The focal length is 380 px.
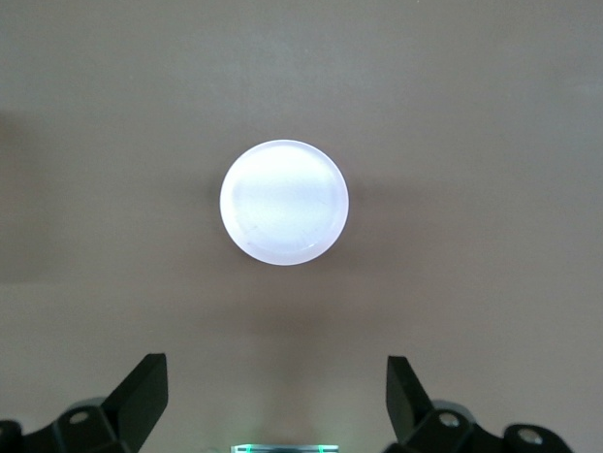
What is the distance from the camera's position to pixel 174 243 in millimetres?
572

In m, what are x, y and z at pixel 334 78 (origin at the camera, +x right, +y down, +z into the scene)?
(0.046, -0.204, 0.515)

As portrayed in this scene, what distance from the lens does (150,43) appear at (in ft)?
1.636

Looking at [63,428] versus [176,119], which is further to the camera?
[176,119]

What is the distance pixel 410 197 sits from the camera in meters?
0.562

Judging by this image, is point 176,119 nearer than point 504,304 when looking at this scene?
Yes

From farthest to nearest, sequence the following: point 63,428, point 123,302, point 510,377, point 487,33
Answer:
point 510,377, point 123,302, point 487,33, point 63,428

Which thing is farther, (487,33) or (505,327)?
(505,327)

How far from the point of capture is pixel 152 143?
20.96 inches

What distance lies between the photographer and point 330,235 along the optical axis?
0.561 meters

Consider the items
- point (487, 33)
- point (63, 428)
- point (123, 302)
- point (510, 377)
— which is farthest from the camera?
point (510, 377)

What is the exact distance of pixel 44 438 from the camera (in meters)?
0.104

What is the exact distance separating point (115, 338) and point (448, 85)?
0.642m

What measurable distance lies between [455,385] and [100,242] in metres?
0.635

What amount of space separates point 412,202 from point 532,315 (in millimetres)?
293

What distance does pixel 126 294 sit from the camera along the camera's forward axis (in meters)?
0.592

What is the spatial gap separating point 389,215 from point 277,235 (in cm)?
17.1

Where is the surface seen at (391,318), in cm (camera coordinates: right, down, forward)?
(14.7, 15.1, 61.4)

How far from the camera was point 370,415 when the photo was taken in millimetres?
664

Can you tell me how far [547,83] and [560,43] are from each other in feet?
0.175

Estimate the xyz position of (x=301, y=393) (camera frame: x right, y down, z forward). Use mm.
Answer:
(1, 290, 648)

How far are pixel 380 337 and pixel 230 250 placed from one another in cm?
28.6

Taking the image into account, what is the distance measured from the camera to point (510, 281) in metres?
0.601
